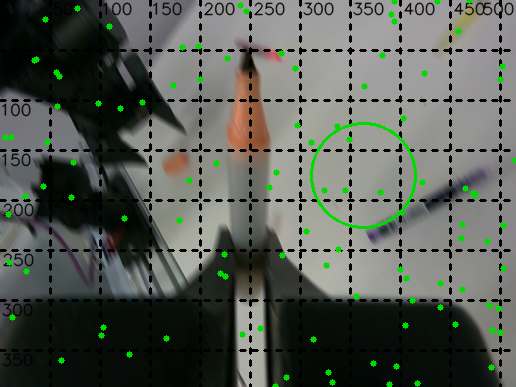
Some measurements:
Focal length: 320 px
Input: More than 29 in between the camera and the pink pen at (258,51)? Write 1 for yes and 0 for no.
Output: 0
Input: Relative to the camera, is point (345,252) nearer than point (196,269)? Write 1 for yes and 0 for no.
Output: 1
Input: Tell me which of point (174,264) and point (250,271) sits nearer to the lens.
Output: point (250,271)
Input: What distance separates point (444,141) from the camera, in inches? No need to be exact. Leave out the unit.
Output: 12
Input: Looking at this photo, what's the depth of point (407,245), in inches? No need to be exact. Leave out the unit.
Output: 11
